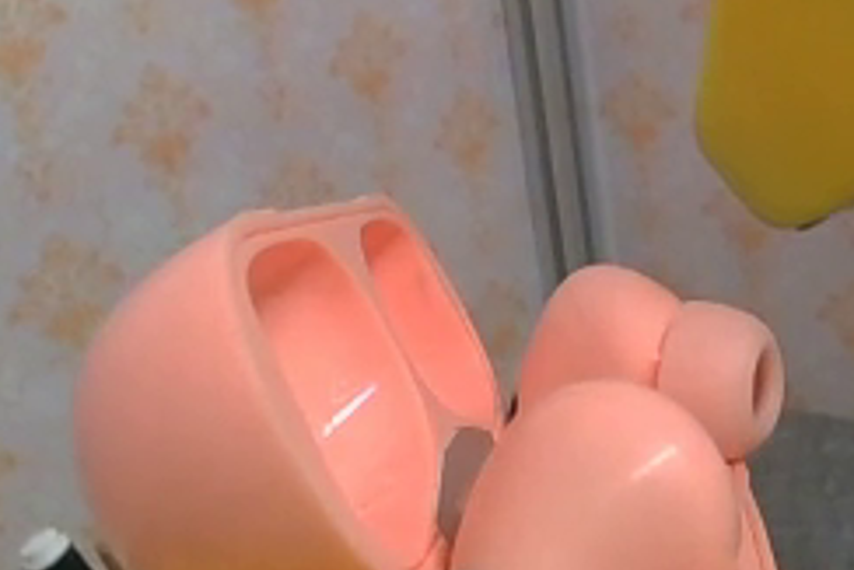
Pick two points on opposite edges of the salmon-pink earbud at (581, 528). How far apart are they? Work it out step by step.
Actual span: about 1.4 cm
Opposite edges: (460, 528), (736, 528)
Span in the image = 736 - 460 = 276 px
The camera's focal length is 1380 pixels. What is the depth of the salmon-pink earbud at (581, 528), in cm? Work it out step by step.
Distance from the camera = focal length * actual span / span in the image = 1380 * 1.4 / 276 = 7.0 cm
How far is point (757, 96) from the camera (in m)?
0.134
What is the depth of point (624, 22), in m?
0.851
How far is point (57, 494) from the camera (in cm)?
62.5
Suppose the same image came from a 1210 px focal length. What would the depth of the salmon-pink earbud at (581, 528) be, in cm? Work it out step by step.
Distance from the camera = focal length * actual span / span in the image = 1210 * 1.4 / 276 = 6.1 cm
